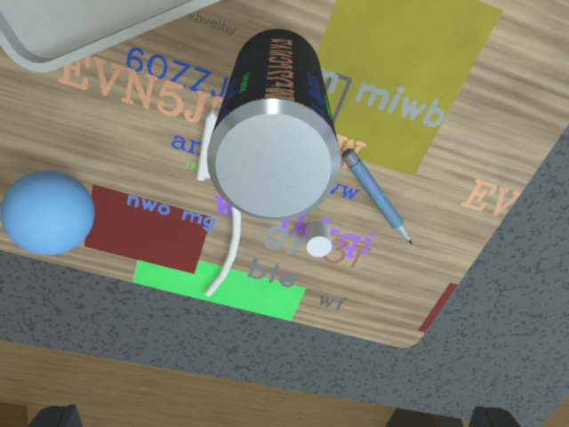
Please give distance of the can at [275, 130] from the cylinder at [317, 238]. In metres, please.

About 0.173 m

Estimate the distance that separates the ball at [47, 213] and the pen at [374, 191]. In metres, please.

About 0.214 m

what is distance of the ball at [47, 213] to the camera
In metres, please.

About 0.296 m

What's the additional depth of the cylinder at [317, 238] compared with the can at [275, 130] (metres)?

About 0.164 m

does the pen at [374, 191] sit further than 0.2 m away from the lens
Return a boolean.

True

